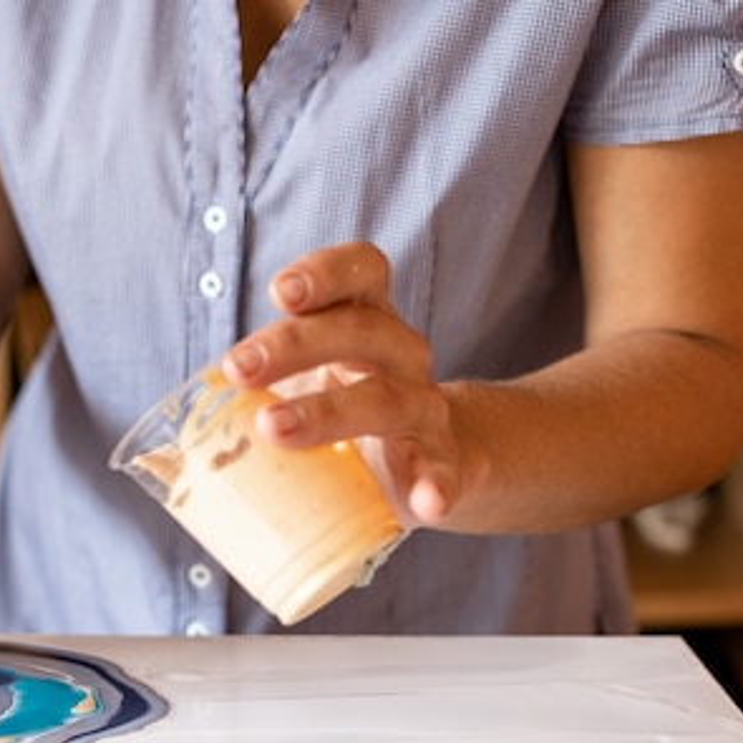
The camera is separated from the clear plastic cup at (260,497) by 42.8 in.
